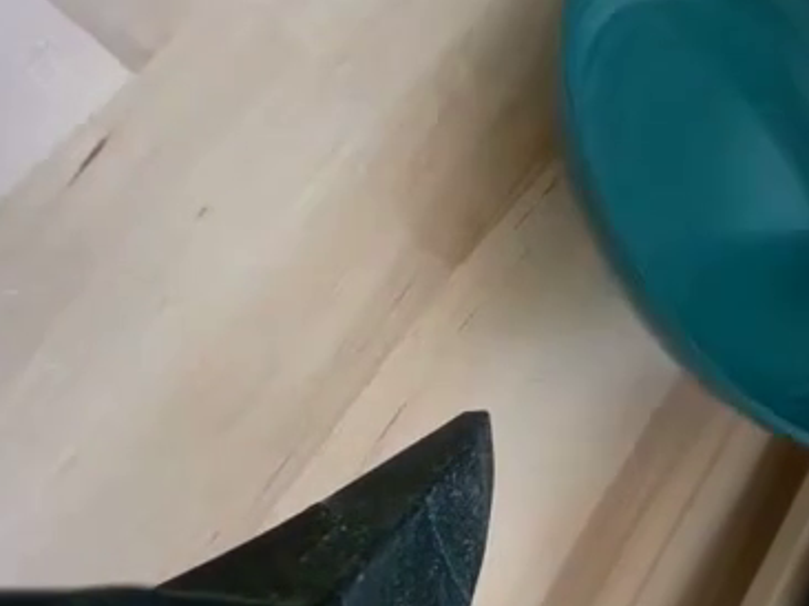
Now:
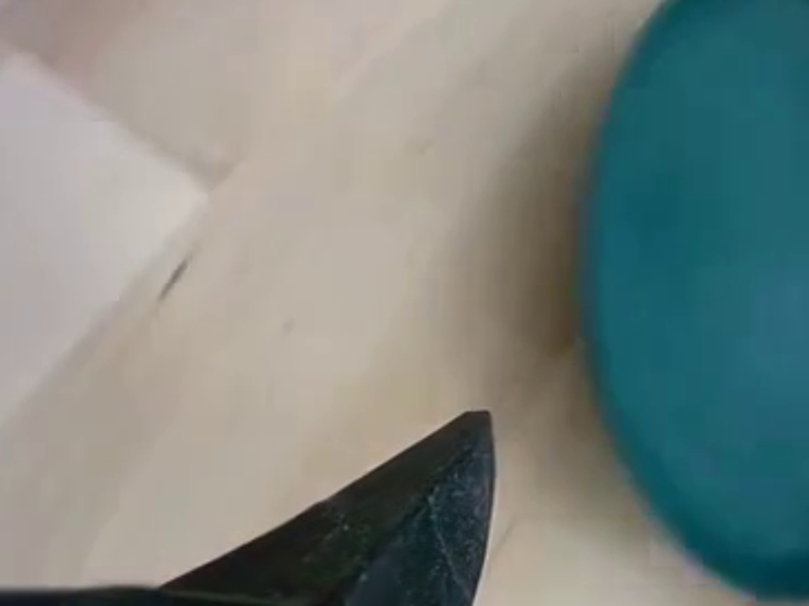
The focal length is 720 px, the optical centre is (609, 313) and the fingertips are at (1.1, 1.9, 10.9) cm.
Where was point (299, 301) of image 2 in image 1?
[216, 188]
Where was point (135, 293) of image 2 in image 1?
[54, 162]
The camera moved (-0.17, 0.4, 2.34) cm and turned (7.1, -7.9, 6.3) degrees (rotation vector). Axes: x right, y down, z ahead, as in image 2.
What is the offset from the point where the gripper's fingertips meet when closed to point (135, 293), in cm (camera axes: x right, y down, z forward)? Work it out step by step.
Match in image 1: (54, 162)
Lens distortion: small
Corrected for the turn = (54, 162) rotated by (-7.1, 7.9, -6.3) degrees = (196, 312)
Shift in x = 196 − 135 = 61 px
Pixels from centre = 196 − 609 = -413 px
Depth = (focal length × move right − pixels from centre × move ahead) ÷ shift = (720 × (-0.17) − (-413) × 2.34) ÷ 61 = (-122.4 − (-966.42)) ÷ 61 = 844.02 ÷ 61 = 13.8 cm
Right of the camera = (x − centre x) × depth ÷ focal length = (135 − 609) × 13.8 ÷ 720 = -9.1 cm
Down from the camera = (y − centre y) × depth ÷ focal length = (293 − 313) × 13.8 ÷ 720 = -0.4 cm
From the fingertips = (right, down, depth) − fingertips = (-9.1, -0.4, 13.8) − (1.1, 1.9, 10.9) = (-10.2, -2.3, 2.9) cm
Between the fingers? no
